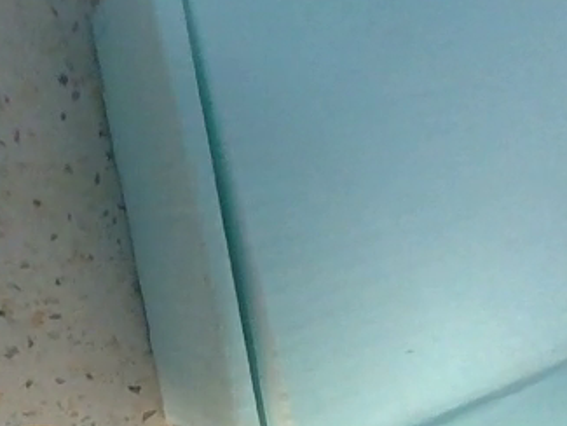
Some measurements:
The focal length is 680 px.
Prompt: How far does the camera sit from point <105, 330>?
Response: 15.9 cm

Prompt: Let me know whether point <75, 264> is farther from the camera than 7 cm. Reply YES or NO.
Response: YES

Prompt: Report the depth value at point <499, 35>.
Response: 17.9 cm

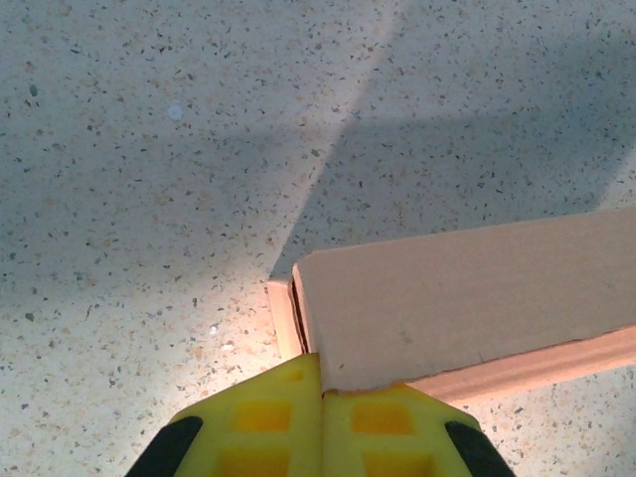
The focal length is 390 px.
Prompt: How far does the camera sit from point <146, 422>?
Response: 18.2 cm

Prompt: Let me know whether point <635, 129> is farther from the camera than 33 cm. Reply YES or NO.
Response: NO

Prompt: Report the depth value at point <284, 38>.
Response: 20.3 cm

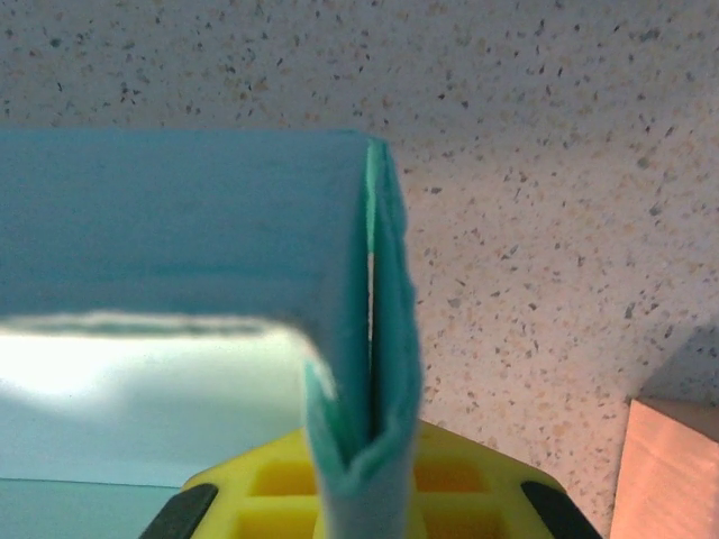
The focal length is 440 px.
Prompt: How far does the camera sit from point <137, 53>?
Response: 14.8 cm

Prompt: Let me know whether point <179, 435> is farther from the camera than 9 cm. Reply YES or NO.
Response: YES

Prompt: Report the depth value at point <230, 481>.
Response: 6.4 cm

